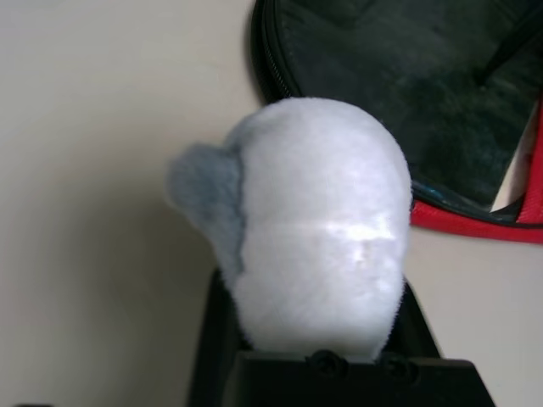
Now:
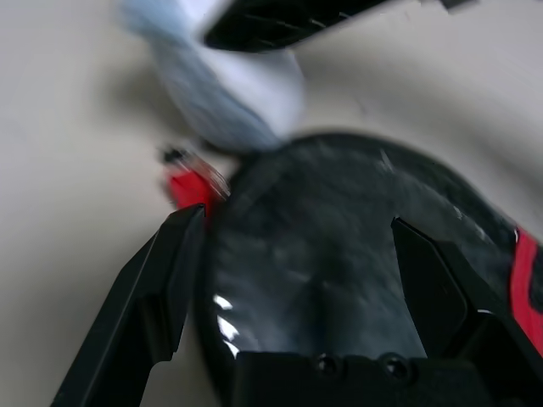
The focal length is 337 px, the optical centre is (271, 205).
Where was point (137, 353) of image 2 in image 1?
on the gripper
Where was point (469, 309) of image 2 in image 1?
on the gripper
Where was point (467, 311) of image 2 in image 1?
on the gripper
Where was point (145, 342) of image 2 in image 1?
on the gripper
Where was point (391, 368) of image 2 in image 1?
on the gripper
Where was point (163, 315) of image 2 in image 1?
on the gripper
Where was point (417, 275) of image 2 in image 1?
on the gripper
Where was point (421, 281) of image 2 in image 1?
on the gripper
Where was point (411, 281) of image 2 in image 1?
on the gripper
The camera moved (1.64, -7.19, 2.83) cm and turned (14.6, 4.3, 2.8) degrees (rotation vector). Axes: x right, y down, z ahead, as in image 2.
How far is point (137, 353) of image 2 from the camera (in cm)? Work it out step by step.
Same point in image 1: it moves with the camera, so can't triangulate
Depth by eye ≈ 7.5 cm
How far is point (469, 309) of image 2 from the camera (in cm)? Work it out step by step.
Same point in image 1: it moves with the camera, so can't triangulate
Depth by eye ≈ 7.9 cm
